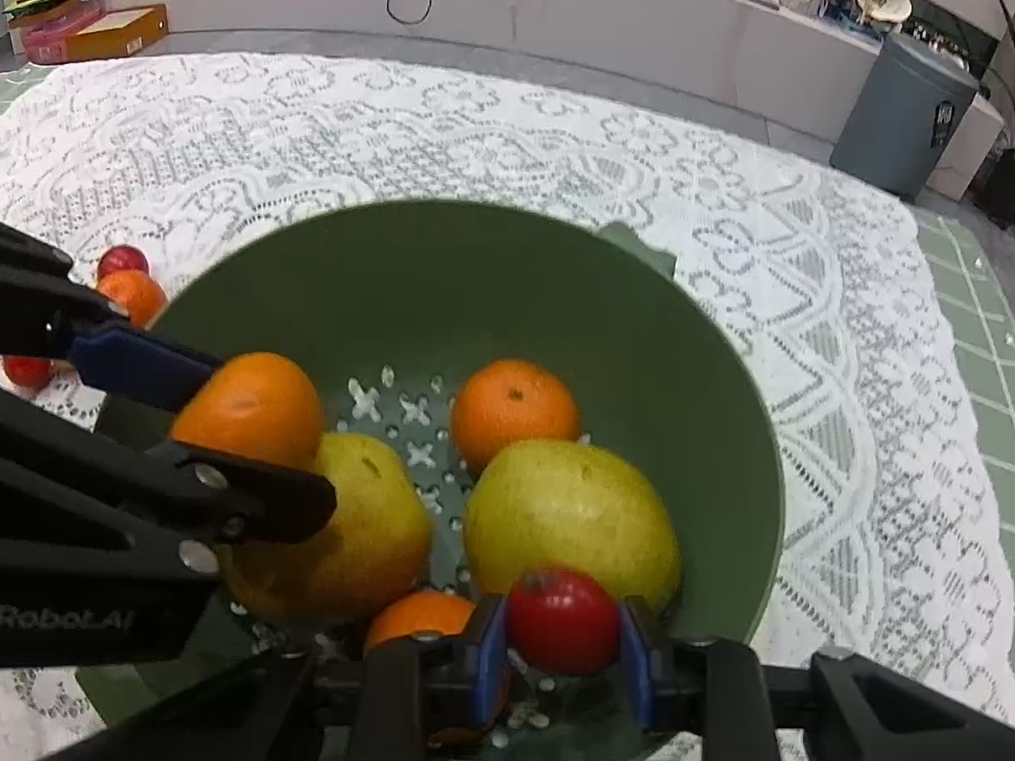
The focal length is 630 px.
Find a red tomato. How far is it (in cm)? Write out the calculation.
Location: (563, 617)
Opposite edges: (563, 568), (563, 674)
Apparent size = 674 - 568 = 106 px
Real size ≈ 2.4 cm
Depth = focal length * real size / apparent size = 630 * 2.4 / 106 = 14.3 cm
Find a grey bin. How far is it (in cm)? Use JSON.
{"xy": [917, 93], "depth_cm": 106.3}
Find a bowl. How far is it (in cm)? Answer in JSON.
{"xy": [389, 298], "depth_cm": 23.2}
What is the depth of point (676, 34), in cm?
130.4
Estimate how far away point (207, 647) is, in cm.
15.8
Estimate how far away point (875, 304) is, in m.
0.367
